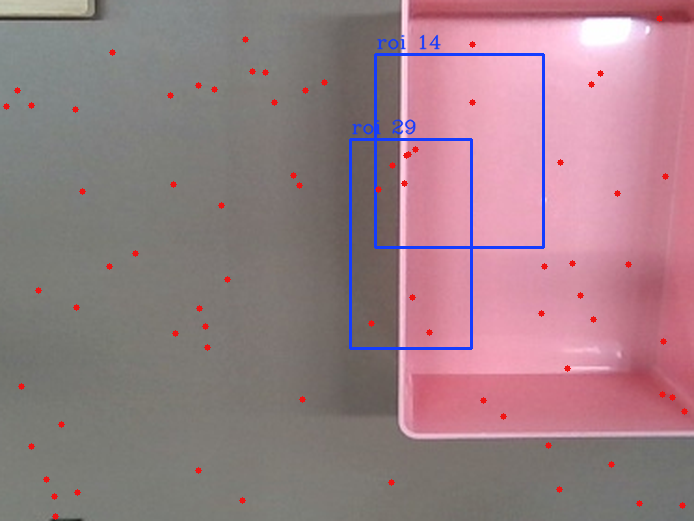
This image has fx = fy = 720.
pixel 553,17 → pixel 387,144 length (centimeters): 16.0
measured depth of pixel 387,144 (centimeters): 58.2
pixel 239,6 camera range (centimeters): 56.0
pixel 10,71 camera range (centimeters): 57.2
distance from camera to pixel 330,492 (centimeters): 65.3
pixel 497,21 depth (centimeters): 56.1
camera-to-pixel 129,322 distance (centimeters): 61.8
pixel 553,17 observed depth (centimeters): 55.9
